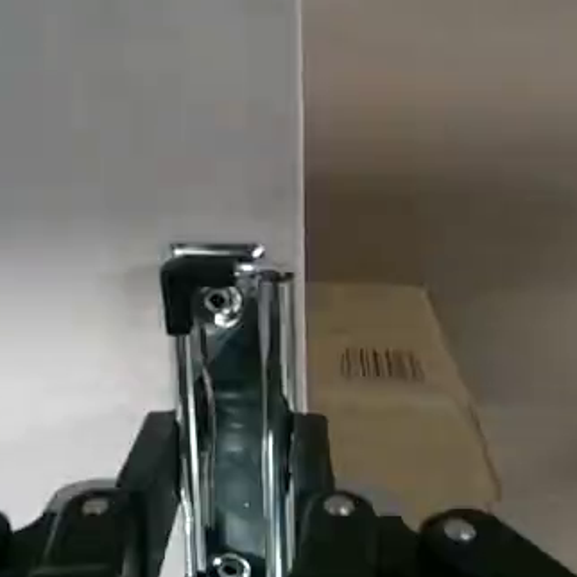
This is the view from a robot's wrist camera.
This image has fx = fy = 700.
Should the camera swing left or right to bring the box at pixel column 409, row 448 toward the centre of the view? Right.
If this picture were projected onto a translucent screen, which side would the box at pixel column 409, row 448 be on for someone watching from behind it: right or left? Left.
